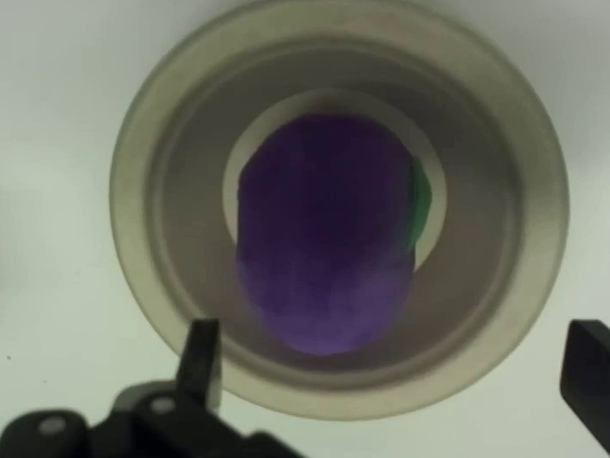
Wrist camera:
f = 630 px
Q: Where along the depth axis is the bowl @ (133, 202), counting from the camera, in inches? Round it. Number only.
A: 9
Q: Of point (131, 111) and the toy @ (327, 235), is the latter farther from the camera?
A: no
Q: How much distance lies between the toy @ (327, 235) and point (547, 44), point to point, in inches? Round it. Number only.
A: 4
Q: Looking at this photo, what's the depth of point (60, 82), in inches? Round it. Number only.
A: 10
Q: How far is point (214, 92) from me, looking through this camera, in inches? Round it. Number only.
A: 9
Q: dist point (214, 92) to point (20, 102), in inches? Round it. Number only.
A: 3
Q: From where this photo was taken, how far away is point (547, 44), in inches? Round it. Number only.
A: 9
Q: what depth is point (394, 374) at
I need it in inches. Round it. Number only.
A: 10
